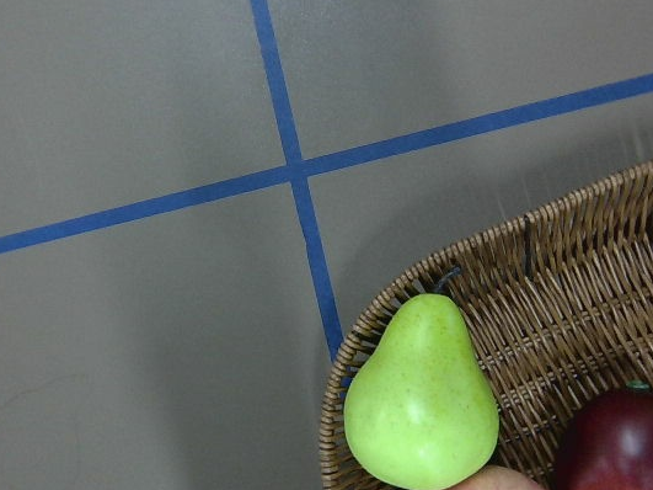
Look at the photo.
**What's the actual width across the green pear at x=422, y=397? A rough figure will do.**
About 3 in

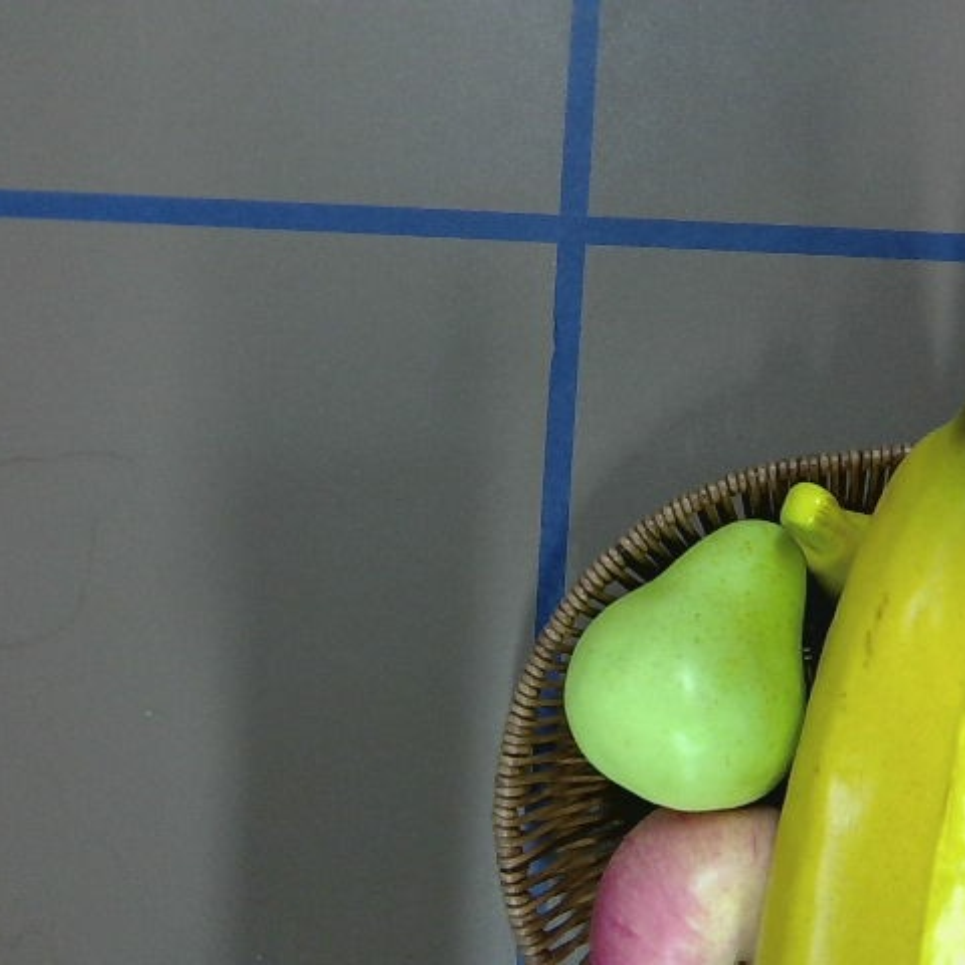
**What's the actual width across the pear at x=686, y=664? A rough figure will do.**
About 3 in

